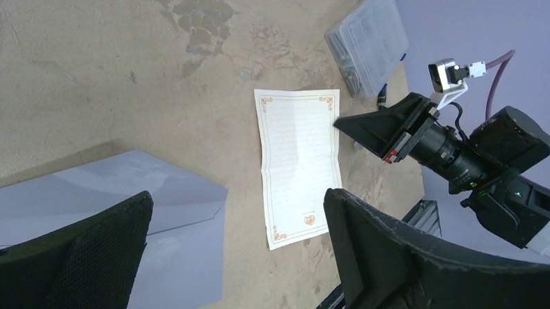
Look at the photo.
To get my fingers lined up with the envelope at (12, 214), which way and how far do I move sideways, in mm?

177mm to the left.

How far ahead, along the approach direction, is the envelope at (12, 214) from the gripper fingers, in mm?

28mm.

